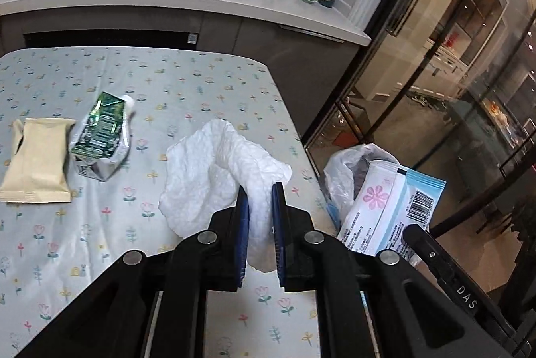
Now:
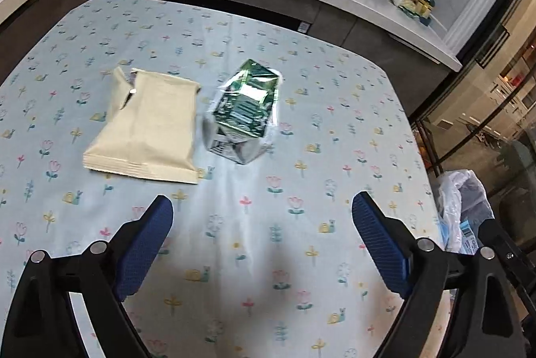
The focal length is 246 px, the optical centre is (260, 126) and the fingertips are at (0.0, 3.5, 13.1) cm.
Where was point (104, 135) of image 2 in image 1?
[7, 176]
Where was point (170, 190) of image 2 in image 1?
[55, 209]
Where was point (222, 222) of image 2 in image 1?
[90, 229]
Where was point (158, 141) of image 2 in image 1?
[38, 174]
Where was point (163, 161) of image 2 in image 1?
[45, 188]
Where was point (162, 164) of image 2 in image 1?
[45, 190]
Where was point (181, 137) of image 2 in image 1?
[54, 167]
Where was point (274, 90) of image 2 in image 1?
[122, 115]
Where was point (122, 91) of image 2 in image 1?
[16, 139]
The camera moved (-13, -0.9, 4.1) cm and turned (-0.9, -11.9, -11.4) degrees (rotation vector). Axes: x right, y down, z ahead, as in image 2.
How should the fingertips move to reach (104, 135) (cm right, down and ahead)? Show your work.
Same point in image 1: (7, 176)
Lens distortion: too large to triangulate
Estimated depth ≈ 19.1 cm
Right of the camera ≈ -14.2 cm
Down from the camera ≈ 0.8 cm
Offset = (right, down, depth) − fingertips = (-14.2, 0.8, 19.1) − (0.0, 3.5, 13.1) = (-14.2, -2.7, 6.0) cm
Between the fingers? no
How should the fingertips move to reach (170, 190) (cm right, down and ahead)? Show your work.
Same point in image 1: (55, 209)
Lens distortion: too large to triangulate
Estimated depth ≈ 21.2 cm
Right of the camera ≈ -8.3 cm
Down from the camera ≈ 6.0 cm
Offset = (right, down, depth) − fingertips = (-8.3, 6.0, 21.2) − (0.0, 3.5, 13.1) = (-8.3, 2.5, 8.1) cm
Between the fingers? no
